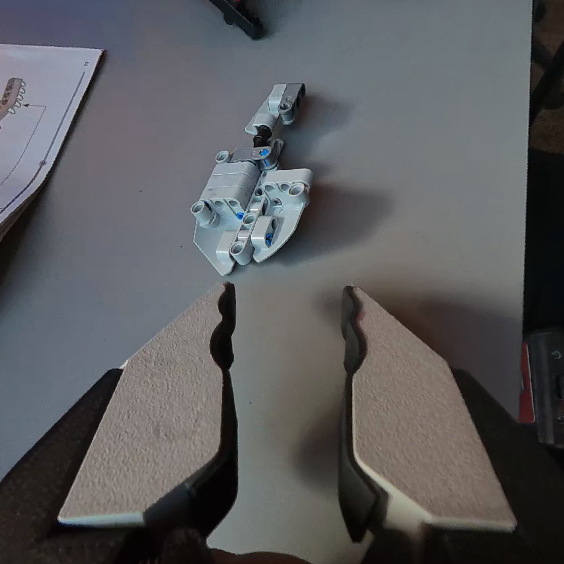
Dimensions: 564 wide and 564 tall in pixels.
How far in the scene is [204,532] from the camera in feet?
0.228

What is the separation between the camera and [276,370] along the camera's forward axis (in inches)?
6.39

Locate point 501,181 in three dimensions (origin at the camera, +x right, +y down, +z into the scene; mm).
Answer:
(110, -49, 203)

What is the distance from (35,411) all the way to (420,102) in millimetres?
243

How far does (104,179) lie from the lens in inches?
8.46

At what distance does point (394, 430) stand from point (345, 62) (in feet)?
0.770

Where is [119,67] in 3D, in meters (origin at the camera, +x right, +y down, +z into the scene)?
(-0.096, -0.125, 0.255)

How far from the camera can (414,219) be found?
195 mm

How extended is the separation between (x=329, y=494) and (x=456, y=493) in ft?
0.290

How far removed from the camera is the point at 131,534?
2.29 inches

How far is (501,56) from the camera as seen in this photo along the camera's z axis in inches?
9.69

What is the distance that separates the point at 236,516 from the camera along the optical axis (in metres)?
0.137

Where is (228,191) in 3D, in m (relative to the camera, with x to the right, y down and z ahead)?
(-0.024, -0.040, 0.188)

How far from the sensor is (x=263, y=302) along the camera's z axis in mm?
178

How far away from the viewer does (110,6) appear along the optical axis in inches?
11.16
